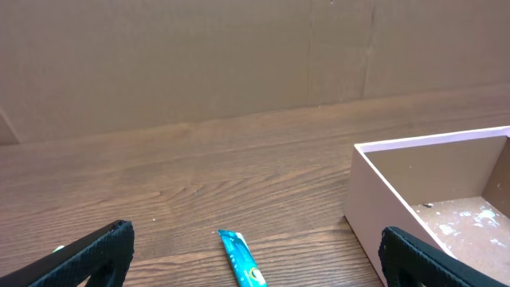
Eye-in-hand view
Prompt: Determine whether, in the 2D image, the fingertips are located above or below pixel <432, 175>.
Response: Below

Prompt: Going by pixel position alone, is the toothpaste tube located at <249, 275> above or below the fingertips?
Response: Below

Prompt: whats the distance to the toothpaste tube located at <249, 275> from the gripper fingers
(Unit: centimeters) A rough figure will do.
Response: About 17cm

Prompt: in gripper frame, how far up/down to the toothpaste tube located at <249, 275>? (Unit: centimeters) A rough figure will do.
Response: Down 14cm

